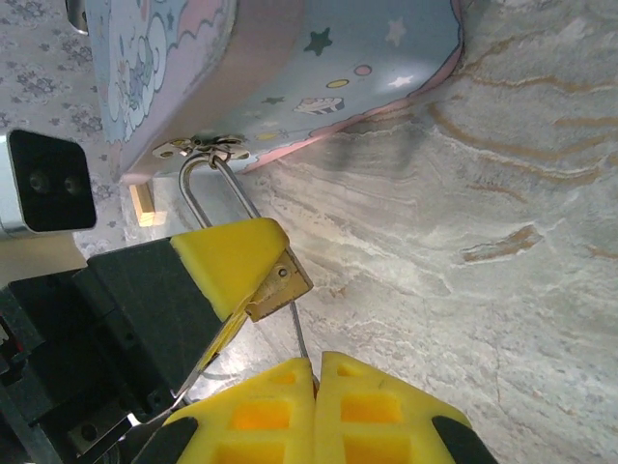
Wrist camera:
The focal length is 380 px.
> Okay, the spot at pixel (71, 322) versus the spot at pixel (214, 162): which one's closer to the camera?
Checking the spot at pixel (71, 322) against the spot at pixel (214, 162), the one with less depth is the spot at pixel (71, 322).
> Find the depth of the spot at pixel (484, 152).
Measured from the camera, the spot at pixel (484, 152) is 11.0cm away.
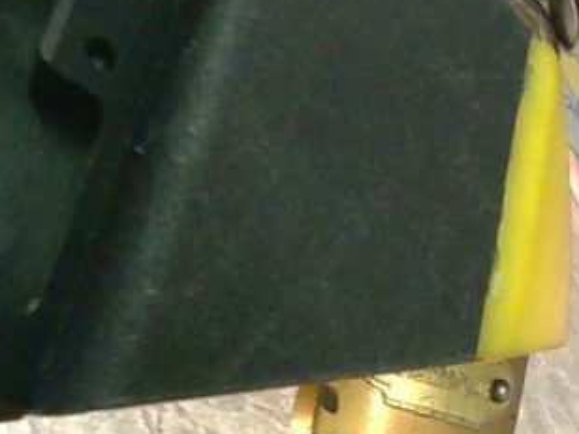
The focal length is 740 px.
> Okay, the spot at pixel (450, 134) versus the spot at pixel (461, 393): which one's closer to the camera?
Checking the spot at pixel (450, 134) against the spot at pixel (461, 393), the one with less depth is the spot at pixel (450, 134).
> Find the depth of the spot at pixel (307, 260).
Measured from the camera, the spot at pixel (307, 260) is 6.0cm away.
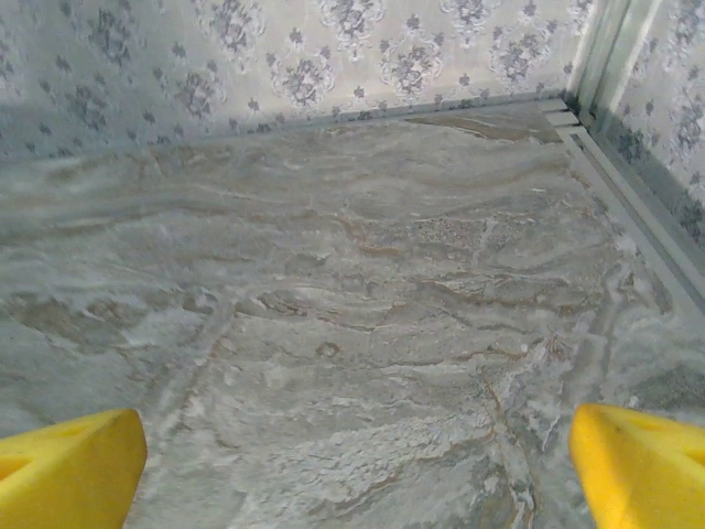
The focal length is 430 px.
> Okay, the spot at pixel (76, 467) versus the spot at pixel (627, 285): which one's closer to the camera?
Checking the spot at pixel (76, 467) against the spot at pixel (627, 285), the one with less depth is the spot at pixel (76, 467).
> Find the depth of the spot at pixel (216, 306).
Measured from the camera, the spot at pixel (216, 306) is 31.1cm away.
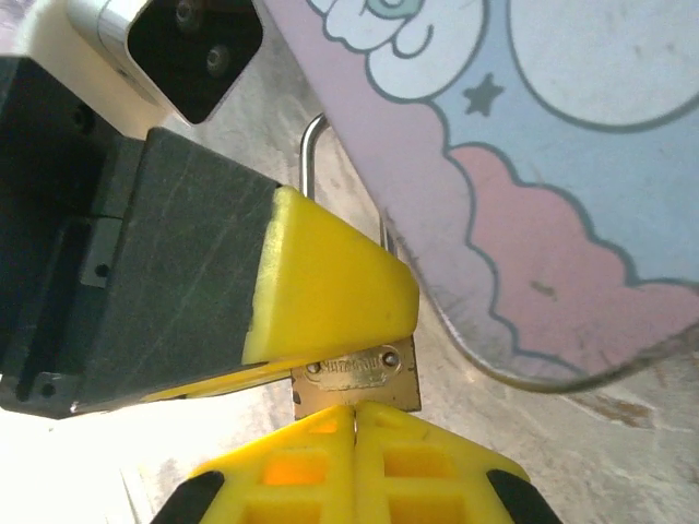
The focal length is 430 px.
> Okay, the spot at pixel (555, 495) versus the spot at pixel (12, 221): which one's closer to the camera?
Checking the spot at pixel (555, 495) against the spot at pixel (12, 221), the one with less depth is the spot at pixel (12, 221).
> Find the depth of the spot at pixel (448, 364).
Measured from the camera, the spot at pixel (448, 364) is 13.4cm away.
